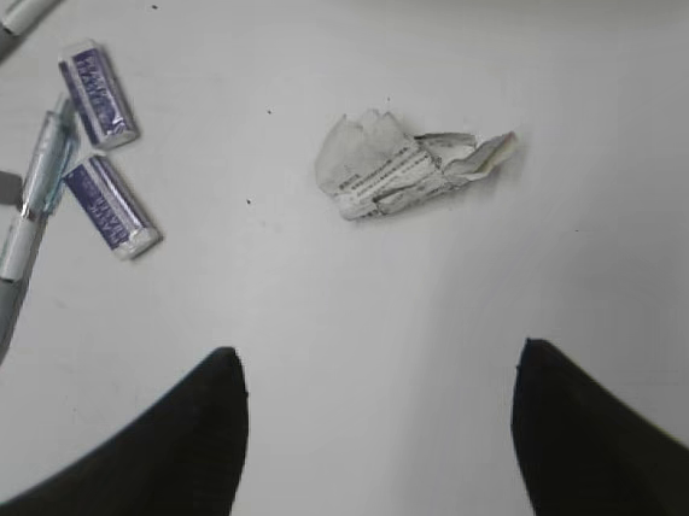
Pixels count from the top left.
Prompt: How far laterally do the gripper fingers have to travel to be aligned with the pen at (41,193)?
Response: 6.4 in left.

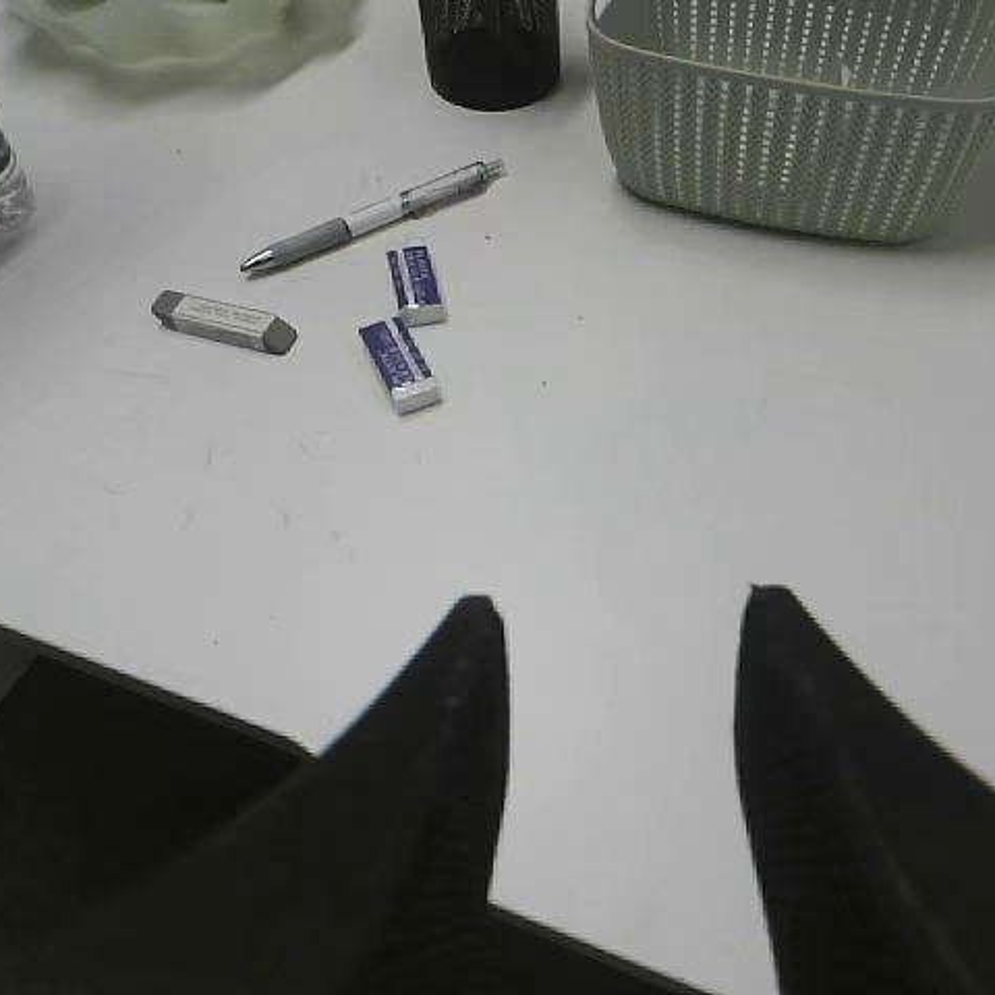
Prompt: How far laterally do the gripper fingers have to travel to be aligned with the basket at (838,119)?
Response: 4.0 in right.

